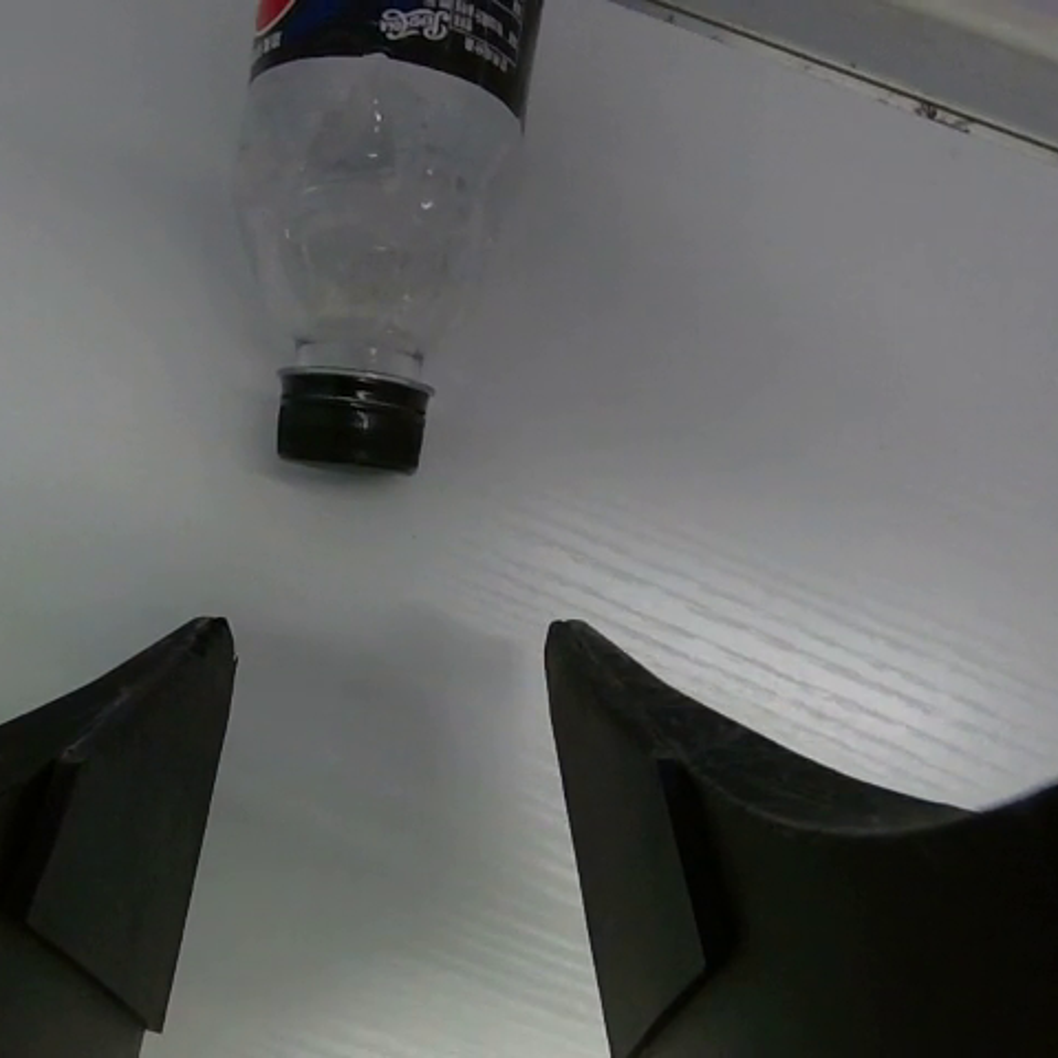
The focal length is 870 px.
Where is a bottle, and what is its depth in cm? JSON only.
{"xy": [384, 109], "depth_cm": 15.2}
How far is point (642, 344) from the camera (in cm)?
19.3
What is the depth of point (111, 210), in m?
0.199
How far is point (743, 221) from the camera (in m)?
0.196
